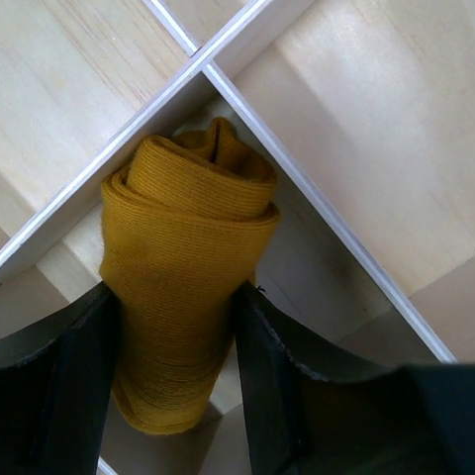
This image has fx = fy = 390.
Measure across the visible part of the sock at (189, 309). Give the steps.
Real span ~ 10.5 cm
Endpoints: (188, 429), (191, 132)
Span in the image = sqrt((191 - 188)**2 + (429 - 132)**2) = 297 px
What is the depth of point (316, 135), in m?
0.133
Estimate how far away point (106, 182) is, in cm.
11.3
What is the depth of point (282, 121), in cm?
13.3
